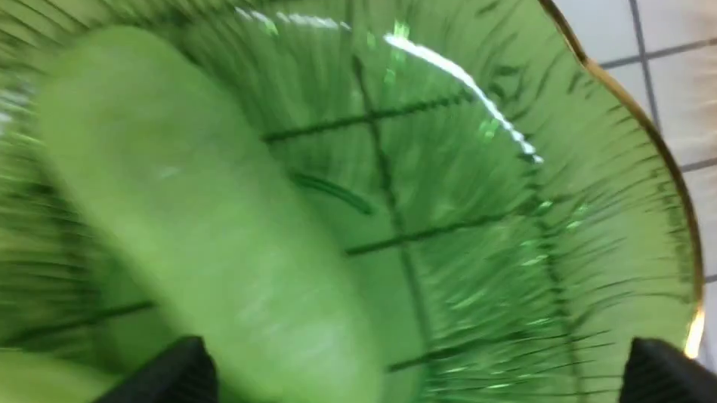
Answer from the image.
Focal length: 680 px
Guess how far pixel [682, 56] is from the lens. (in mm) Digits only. 228
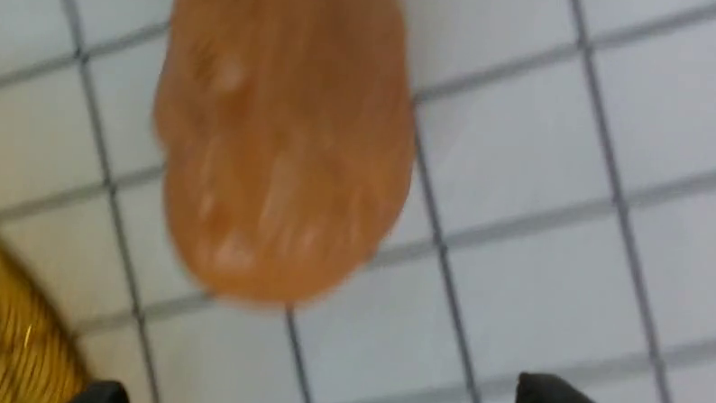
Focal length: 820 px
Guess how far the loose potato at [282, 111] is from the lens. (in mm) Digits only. 180
